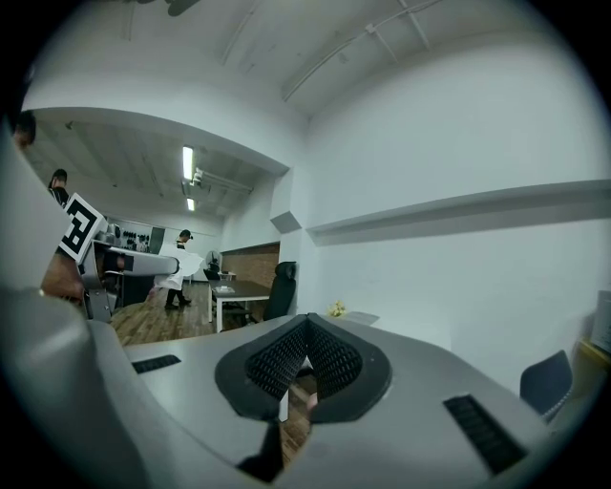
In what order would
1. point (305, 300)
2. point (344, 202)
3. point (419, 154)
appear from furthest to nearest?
1. point (305, 300)
2. point (344, 202)
3. point (419, 154)

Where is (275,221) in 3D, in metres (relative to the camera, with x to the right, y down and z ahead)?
(-0.334, -0.248, 1.514)

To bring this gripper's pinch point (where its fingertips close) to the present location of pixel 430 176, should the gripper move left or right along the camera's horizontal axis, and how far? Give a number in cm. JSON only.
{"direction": "right", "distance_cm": 66.6}

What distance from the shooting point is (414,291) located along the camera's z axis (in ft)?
2.36

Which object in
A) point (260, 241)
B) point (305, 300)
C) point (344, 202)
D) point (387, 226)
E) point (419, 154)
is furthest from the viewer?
point (260, 241)

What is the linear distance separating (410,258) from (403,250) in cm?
6.4

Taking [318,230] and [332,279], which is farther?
[318,230]

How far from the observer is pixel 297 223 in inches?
52.61

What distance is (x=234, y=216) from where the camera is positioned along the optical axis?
4185mm

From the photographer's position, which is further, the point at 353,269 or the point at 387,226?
the point at 353,269

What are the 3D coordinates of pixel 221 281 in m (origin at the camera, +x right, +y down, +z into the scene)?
(-1.447, 0.626, 2.197)

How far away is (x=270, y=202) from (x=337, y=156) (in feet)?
4.34

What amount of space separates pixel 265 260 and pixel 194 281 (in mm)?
4666

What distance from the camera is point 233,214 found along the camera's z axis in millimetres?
4361

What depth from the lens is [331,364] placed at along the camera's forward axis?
75 mm

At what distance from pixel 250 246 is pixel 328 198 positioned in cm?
196.5

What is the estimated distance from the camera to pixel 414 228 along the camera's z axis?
77.1 cm

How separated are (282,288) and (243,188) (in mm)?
2792

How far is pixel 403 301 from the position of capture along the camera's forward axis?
761mm

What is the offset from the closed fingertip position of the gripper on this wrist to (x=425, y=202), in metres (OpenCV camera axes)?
(0.631, -0.271, 0.513)

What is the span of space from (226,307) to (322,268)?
255.5cm

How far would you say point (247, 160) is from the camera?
1.30m

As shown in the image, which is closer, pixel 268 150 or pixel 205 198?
pixel 268 150

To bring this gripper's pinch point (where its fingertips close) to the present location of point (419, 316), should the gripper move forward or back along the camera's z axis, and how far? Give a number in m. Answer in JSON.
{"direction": "forward", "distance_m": 0.559}

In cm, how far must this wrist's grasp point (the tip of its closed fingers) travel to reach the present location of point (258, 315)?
264.8

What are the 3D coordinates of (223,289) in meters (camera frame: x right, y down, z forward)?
(-0.979, 0.540, 1.533)

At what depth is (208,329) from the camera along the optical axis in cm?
177.8
